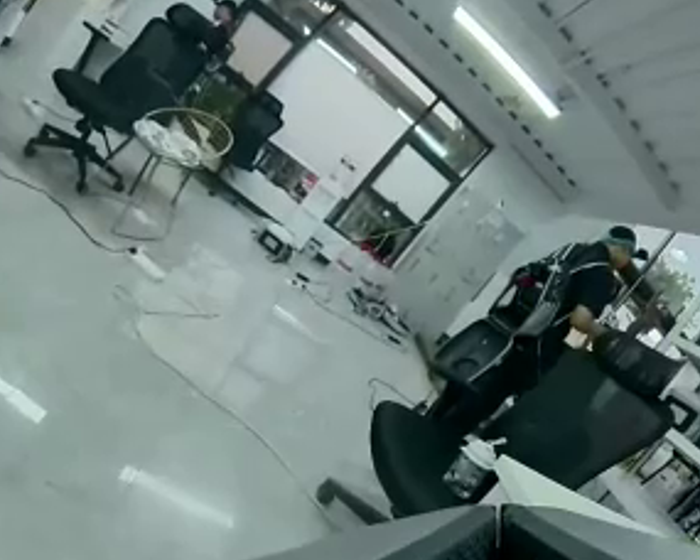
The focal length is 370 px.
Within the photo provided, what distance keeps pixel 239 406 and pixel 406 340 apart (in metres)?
2.864

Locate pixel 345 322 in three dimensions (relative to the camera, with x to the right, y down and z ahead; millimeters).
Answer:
(-51, 390, 3510)

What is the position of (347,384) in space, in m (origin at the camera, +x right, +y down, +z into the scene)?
(-0.035, 0.666, 2.412)

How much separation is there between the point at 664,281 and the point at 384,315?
530.4 cm

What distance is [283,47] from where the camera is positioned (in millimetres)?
4819

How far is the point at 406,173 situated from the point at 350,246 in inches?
52.73

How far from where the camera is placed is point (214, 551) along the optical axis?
3.072ft

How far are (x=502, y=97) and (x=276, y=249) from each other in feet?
10.884

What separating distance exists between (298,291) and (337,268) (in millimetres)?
1333

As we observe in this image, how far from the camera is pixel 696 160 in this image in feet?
7.106

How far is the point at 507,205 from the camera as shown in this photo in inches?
197.16

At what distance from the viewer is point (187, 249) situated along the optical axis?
276.5cm

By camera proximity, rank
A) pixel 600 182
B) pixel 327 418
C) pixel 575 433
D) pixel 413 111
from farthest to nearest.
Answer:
pixel 413 111 → pixel 600 182 → pixel 327 418 → pixel 575 433

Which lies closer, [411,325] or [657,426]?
[657,426]

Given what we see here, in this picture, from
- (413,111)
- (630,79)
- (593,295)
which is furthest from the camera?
(413,111)

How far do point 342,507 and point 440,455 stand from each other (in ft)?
1.721

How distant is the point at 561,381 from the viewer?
1198 mm

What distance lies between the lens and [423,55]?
4588 millimetres

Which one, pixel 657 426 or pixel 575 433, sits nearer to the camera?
pixel 657 426

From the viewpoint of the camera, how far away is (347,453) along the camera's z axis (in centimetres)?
173.0

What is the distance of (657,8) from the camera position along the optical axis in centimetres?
153.8

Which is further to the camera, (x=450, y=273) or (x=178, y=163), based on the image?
(x=450, y=273)

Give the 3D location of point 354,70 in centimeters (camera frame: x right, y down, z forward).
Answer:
(-7.6, -275.9, 482.9)
